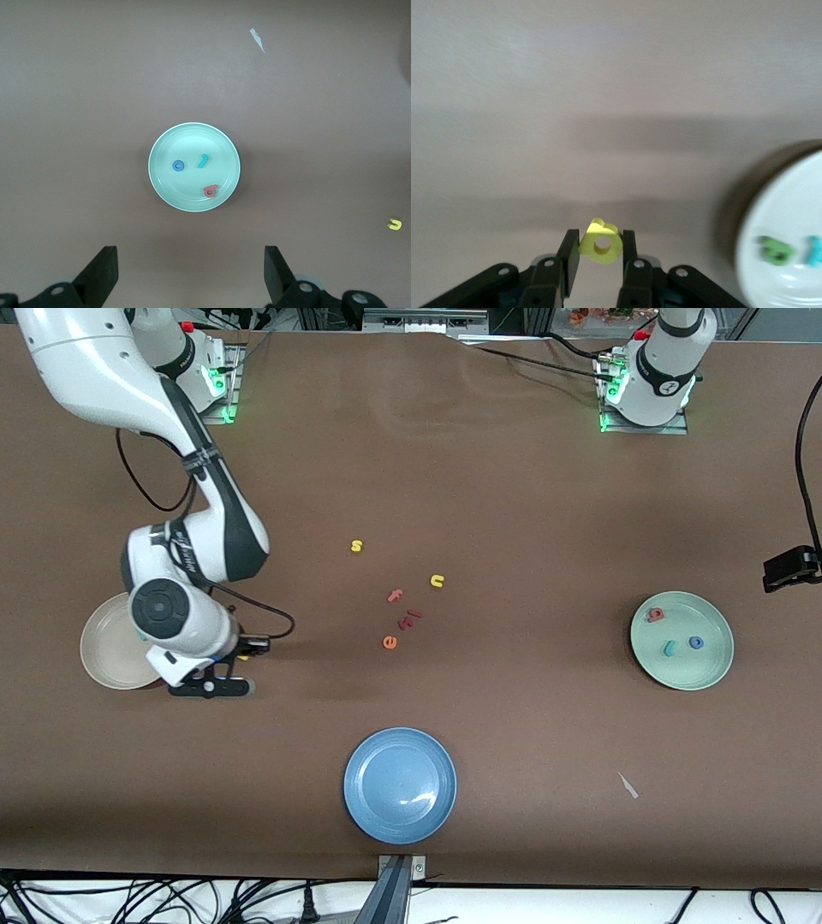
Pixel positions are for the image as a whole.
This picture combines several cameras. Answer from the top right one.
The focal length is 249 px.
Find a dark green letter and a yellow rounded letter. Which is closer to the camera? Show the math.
Dark green letter: at (776, 251), depth: about 24.1 cm
Yellow rounded letter: at (602, 242), depth: about 15.7 cm
Depths: 15.7 < 24.1
Closer to the camera: yellow rounded letter
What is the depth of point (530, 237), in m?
0.237
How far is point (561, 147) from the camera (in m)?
0.217
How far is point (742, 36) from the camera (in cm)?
20.0
